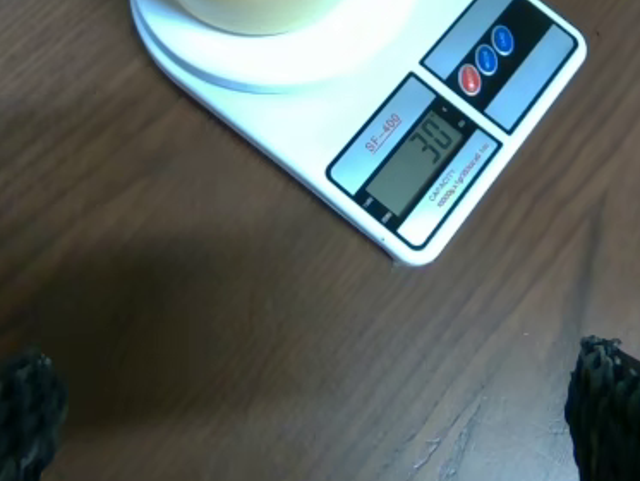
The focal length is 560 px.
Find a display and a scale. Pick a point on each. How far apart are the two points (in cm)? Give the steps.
Display: pixel (436, 140), depth ≈ 25.7 cm
Scale: pixel (393, 98), depth ≈ 26.0 cm
Gap across the image ≈ 2.7 cm
Depth gap = 26.0 − 25.7 = 0.3 cm
Distance = √(gap across the image² + depth gap²) = √(2.7² + 0.3²) = 2.7 cm
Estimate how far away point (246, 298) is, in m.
0.248
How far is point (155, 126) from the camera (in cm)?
27.7
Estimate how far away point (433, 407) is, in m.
0.233
